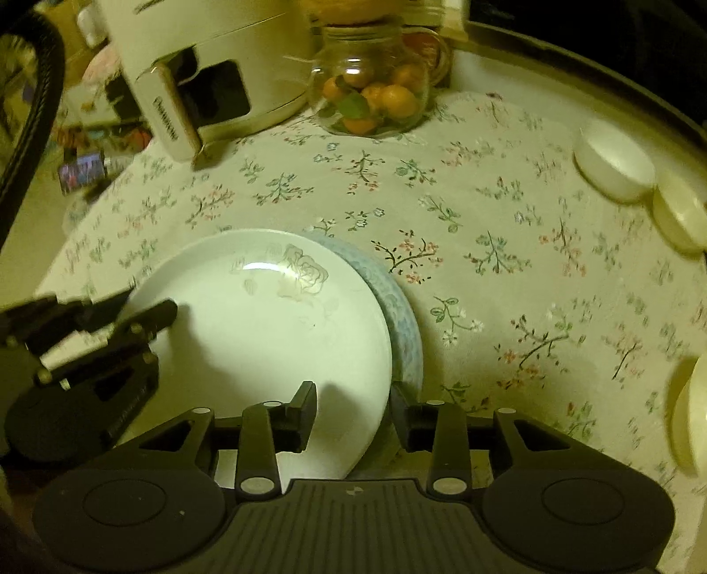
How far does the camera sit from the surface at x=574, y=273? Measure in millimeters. 236 mm
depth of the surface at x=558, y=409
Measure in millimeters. 189 mm
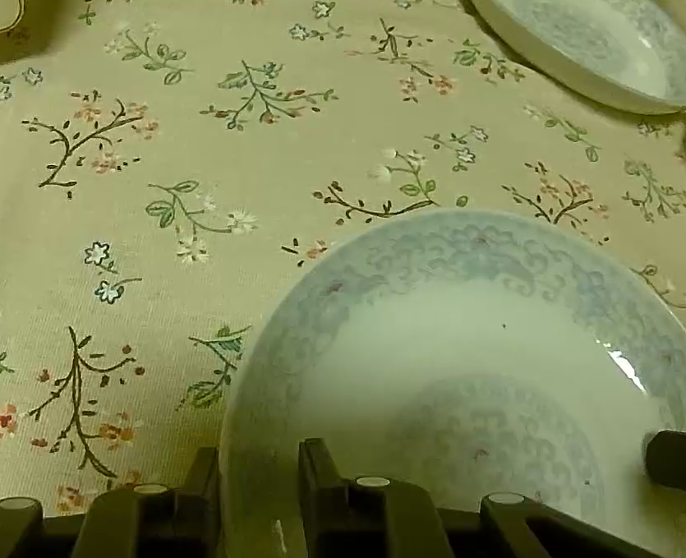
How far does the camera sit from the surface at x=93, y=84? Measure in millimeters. 244 mm
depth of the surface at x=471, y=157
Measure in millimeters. 266 mm
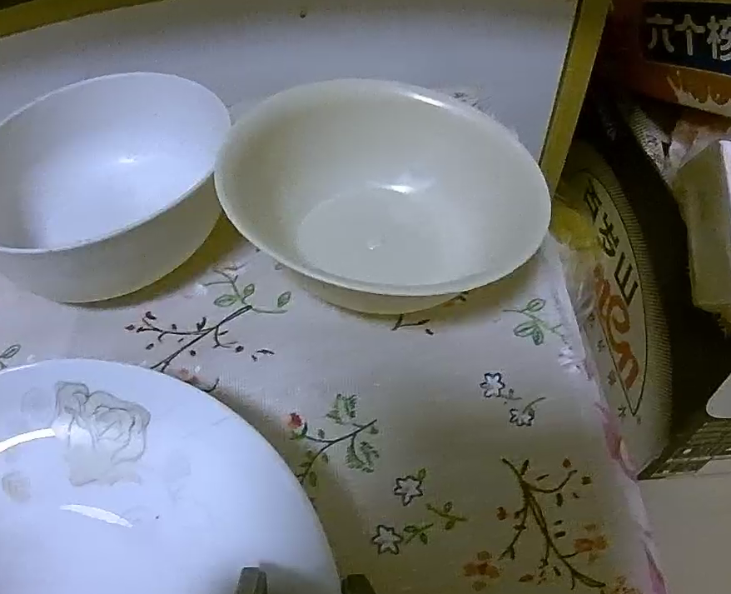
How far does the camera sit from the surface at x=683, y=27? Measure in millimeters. 424 mm
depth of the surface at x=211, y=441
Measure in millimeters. 158 mm
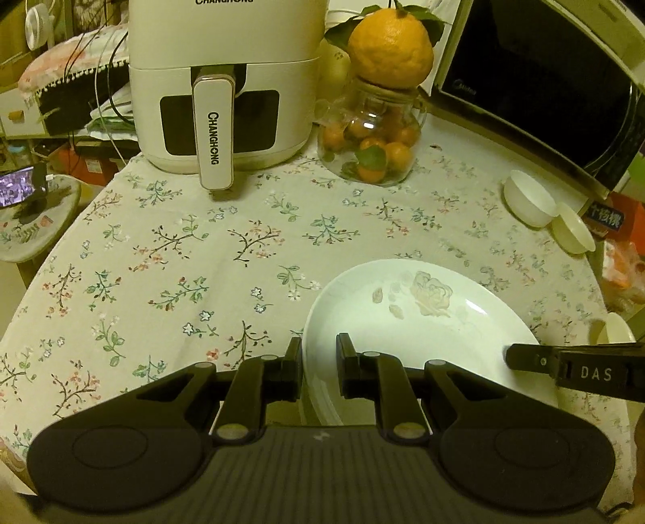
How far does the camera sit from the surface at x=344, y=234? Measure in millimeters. 313 mm
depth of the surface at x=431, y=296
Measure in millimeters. 216 mm
